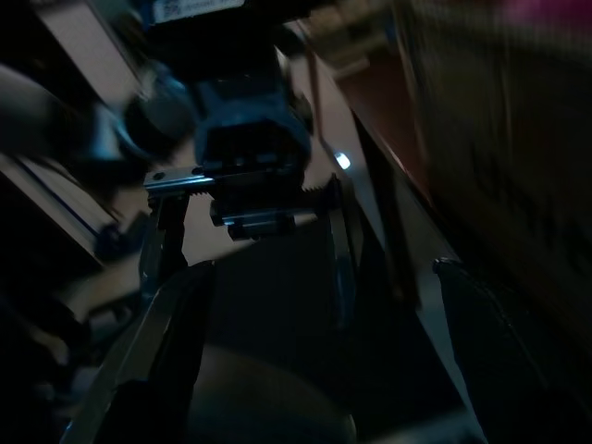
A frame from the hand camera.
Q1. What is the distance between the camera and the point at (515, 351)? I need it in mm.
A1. ~71 millimeters

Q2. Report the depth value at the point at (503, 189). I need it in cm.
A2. ~18 centimeters

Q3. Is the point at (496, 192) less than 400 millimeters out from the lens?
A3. Yep

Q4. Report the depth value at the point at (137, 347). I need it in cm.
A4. ~7 centimeters

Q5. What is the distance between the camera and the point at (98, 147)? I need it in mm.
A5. ~323 millimeters

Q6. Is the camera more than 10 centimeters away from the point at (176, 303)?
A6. Nope

